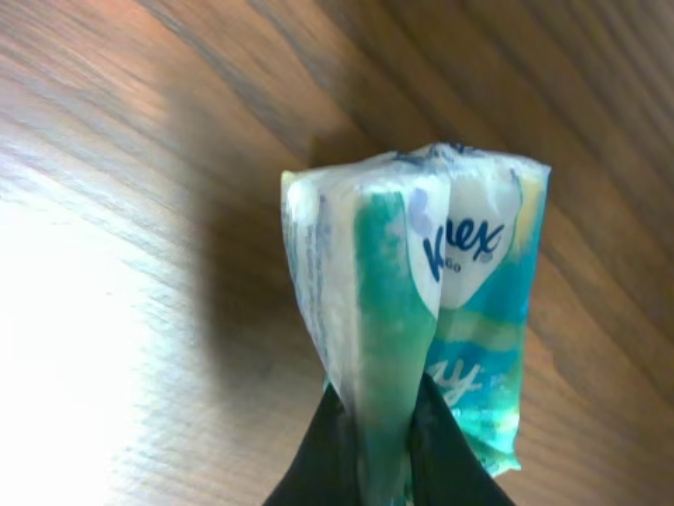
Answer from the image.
How far is the point at (476, 293) from the point at (124, 234)? Report lengths in centimetres.
7.5
Is the point at (180, 368) farther from the camera than the point at (330, 245), or is it the other way around?
point at (180, 368)
Can you tell me which is farther away, the point at (476, 293) or the point at (555, 54)?
point at (555, 54)
Camera distance of the point at (124, 234)? Report lengths in centimetres.
10.0
